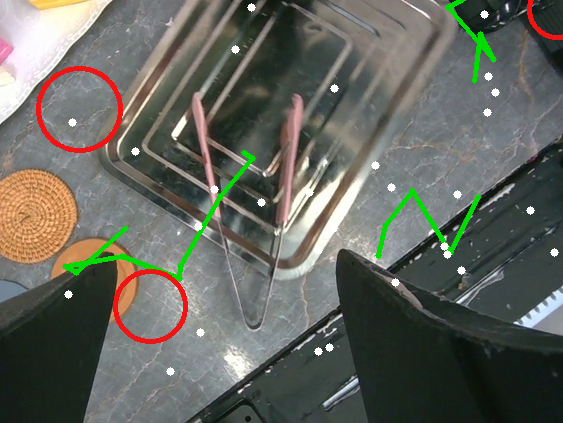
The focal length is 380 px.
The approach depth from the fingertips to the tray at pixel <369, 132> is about 24.0 cm.
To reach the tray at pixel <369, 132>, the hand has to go right.
